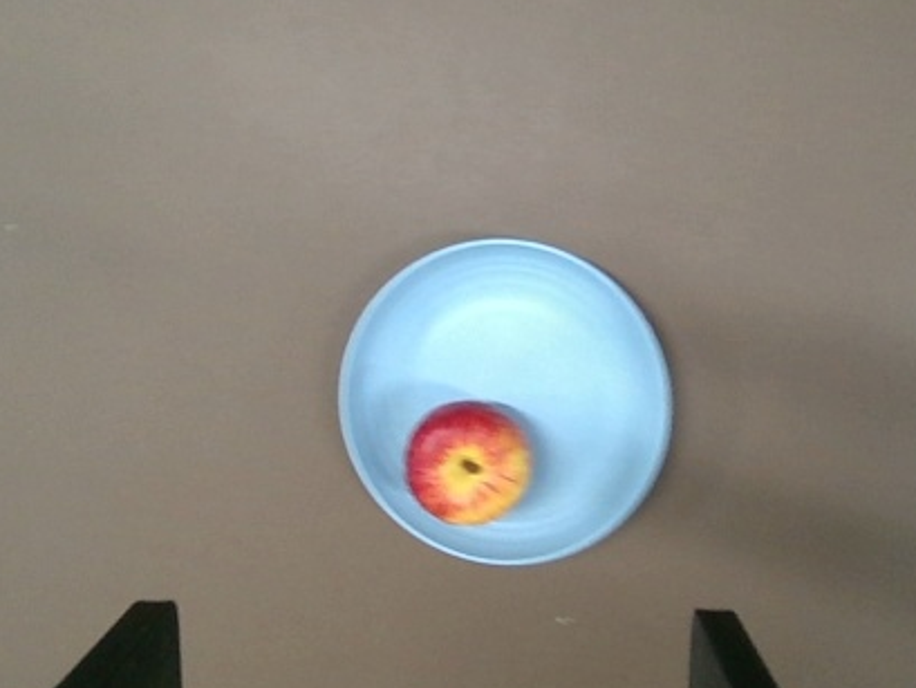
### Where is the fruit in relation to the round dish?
The apple is in the light blue dish.

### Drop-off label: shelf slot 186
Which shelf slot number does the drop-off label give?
Slot 186

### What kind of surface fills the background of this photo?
It is a plain, brownish-grey flat surface.

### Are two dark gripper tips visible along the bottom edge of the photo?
Yes, two are visible.

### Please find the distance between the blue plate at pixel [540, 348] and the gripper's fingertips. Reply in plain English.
Straight-line range from the fingertips to the blue plate at pixel [540, 348]: 38.0 centimeters.

